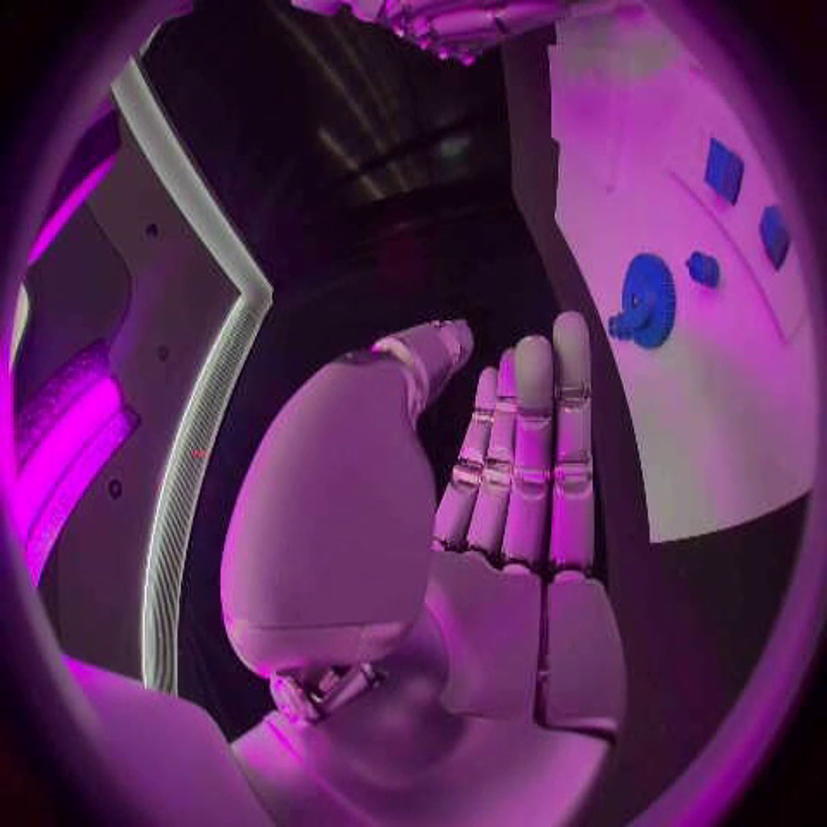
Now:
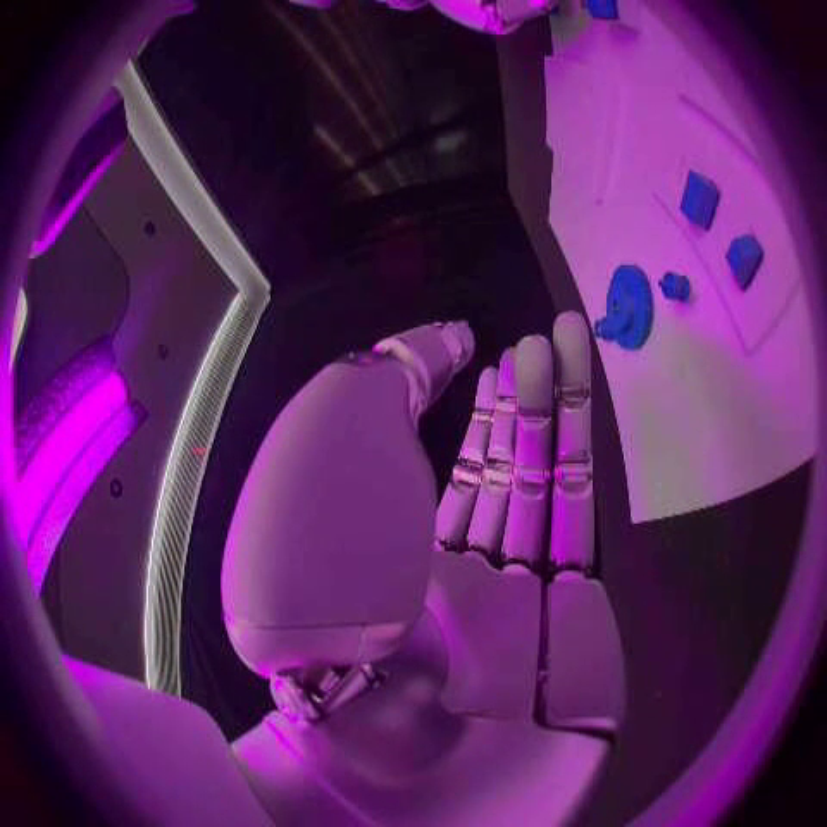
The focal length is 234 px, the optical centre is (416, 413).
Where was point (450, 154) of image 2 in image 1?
[454, 158]
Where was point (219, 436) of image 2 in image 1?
[219, 439]
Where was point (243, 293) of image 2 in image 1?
[245, 296]
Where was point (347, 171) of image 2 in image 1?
[350, 174]
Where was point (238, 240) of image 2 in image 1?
[241, 242]
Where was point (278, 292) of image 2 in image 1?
[280, 295]
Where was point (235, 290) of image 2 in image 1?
[237, 292]
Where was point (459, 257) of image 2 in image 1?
[462, 261]
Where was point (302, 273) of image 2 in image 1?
[305, 276]
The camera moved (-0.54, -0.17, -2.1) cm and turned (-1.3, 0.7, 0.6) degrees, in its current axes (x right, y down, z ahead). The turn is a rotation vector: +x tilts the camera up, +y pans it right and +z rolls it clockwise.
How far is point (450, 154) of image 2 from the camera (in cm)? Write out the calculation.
Same point in image 1: (454, 158)
Lens distortion: too large to triangulate
Estimated depth ≈ 87.7 cm
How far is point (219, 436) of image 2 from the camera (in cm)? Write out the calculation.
Same point in image 1: (219, 439)
Lens distortion: too large to triangulate
Estimated depth ≈ 122.1 cm
